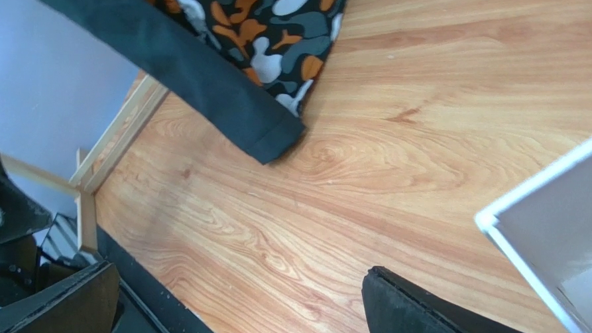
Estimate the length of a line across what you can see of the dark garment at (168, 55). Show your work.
True span ≈ 4.6 cm
Opposite edges: (153, 77), (187, 30)
Span in the image = sqrt((187 - 153)^2 + (77 - 30)^2) = 58 px
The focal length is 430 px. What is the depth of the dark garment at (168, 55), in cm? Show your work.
Depth = focal length * true span / span in the image = 430 * 4.6 / 58 = 34.1 cm
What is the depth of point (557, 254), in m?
0.17
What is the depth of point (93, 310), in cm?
12.9
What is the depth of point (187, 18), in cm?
33.7
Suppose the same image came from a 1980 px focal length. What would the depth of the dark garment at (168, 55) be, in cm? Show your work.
Depth = focal length * true span / span in the image = 1980 * 4.6 / 58 = 157.0 cm
